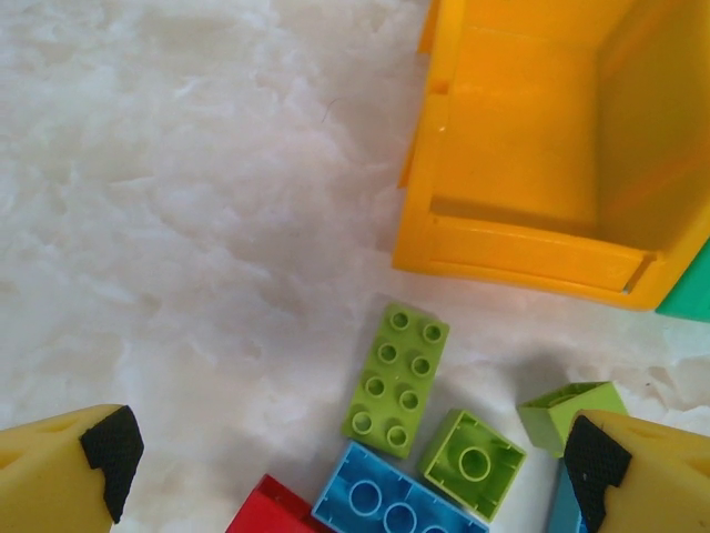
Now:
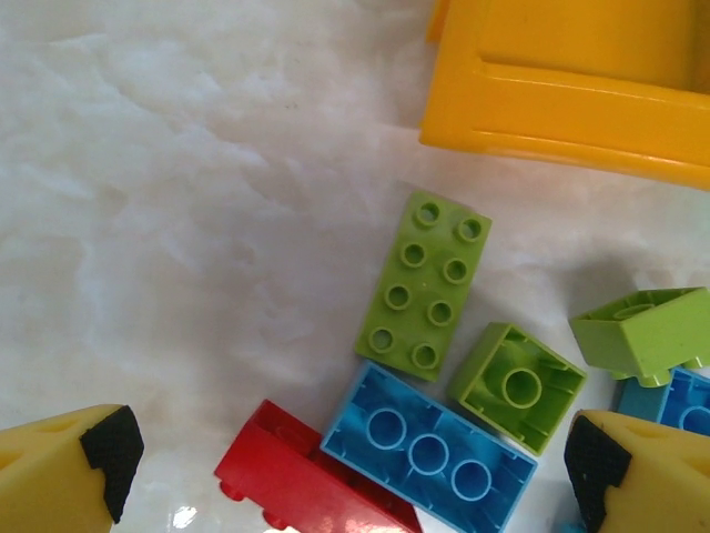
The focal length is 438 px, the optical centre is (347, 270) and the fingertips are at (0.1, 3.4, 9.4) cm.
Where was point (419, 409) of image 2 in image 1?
[393, 481]
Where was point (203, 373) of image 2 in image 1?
[214, 451]
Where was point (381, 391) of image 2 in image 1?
[361, 466]
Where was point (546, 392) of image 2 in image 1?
[494, 467]
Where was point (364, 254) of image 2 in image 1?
[349, 352]
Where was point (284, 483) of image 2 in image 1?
out of view
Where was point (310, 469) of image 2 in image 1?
[303, 530]
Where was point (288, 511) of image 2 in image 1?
out of view
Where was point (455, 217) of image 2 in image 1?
[420, 323]
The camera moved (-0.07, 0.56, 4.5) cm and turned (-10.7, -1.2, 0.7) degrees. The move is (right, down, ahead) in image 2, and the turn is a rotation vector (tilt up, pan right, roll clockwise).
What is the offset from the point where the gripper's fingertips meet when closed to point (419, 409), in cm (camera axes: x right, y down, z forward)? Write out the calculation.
Same point in image 1: (393, 481)
Lens distortion: small, but the shift is too small to rely on once the turn is undone
Depth by eye ≈ 14.8 cm
Right of the camera = (x - centre x) * depth / focal length = (419 - 347) * 14.8 / 438 = 2.4 cm
Down from the camera = (y - centre y) * depth / focal length = (409 - 270) * 14.8 / 438 = 4.7 cm
From the fingertips = (right, down, depth) - fingertips = (2.4, 4.7, 14.8) - (0.1, 3.4, 9.4) = (2.3, 1.3, 5.4) cm
If I closed now, would that point be between the fingertips? no
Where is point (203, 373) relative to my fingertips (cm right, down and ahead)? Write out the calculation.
Same point in image 1: (214, 451)
Lens distortion: small
Corrected for the turn = (214, 451) rotated by (10.7, 1.2, -0.7) degrees = (233, 362)
Shift in x = 233 - 203 = 30 px
Pixels from centre = 233 - 347 = -114 px
Depth = (focal length * move right - pixels from centre * move ahead) / shift = (438 * (-0.07) - (-114) * 4.5) / 30 = (-30.66 - (-513)) / 30 = 482.34 / 30 = 16.1 cm
Right of the camera = (x - centre x) * depth / focal length = (203 - 347) * 16.1 / 438 = -5.3 cm
Down from the camera = (y - centre y) * depth / focal length = (373 - 270) * 16.1 / 438 = 3.8 cm
From the fingertips = (right, down, depth) - fingertips = (-5.3, 3.8, 16.1) - (0.1, 3.4, 9.4) = (-5.4, 0.4, 6.7) cm
If I closed now, would that point be between the fingertips? no
